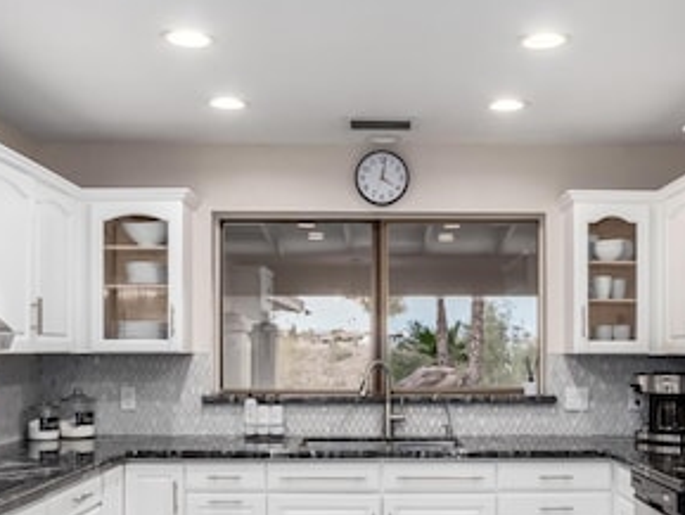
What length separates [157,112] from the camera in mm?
4265

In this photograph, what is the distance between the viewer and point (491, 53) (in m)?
3.36

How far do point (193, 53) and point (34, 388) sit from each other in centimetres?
226

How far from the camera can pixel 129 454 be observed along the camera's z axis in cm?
402

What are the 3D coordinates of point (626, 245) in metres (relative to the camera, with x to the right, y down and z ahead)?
(1.45, -0.06, 4.46)

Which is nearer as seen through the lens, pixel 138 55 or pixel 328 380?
pixel 138 55

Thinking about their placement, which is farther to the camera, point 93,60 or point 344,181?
point 344,181

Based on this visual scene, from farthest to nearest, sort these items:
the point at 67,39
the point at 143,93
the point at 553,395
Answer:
the point at 553,395 → the point at 143,93 → the point at 67,39

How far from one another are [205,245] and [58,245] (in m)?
0.89

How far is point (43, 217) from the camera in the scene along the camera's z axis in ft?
13.3

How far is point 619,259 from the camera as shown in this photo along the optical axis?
4.46 metres

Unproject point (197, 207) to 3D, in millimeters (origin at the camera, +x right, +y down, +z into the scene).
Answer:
(-775, -257, 4851)

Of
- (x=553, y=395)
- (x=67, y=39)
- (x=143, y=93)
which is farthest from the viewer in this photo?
(x=553, y=395)

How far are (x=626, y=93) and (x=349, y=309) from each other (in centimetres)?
188

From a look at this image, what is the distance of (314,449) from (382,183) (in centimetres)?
152

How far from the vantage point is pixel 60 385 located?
483cm

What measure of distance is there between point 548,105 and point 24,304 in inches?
96.7

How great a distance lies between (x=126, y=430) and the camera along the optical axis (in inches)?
188

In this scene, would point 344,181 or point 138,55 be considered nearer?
point 138,55

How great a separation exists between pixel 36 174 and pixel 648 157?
3138mm

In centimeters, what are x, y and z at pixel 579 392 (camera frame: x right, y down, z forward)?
(129, 74, 468)

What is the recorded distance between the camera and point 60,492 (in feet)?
10.8

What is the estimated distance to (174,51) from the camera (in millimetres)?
3400
